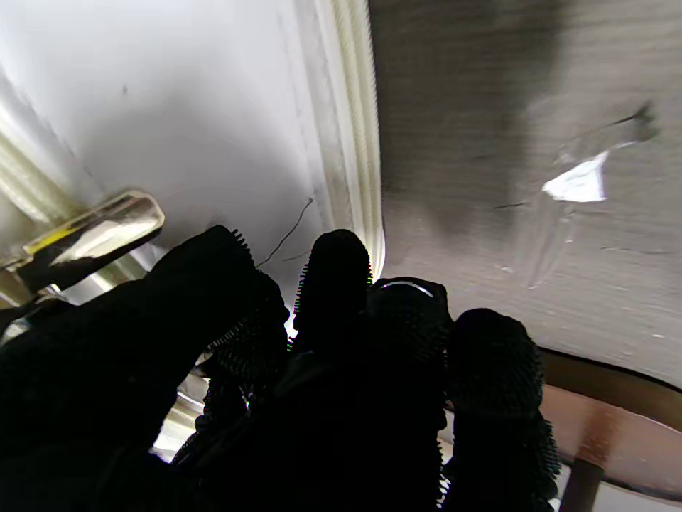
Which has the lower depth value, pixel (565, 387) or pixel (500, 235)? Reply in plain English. Looks like pixel (500, 235).
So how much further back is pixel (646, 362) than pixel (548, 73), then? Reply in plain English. I'd say 58mm.
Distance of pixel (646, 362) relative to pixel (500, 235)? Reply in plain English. Around 68mm.
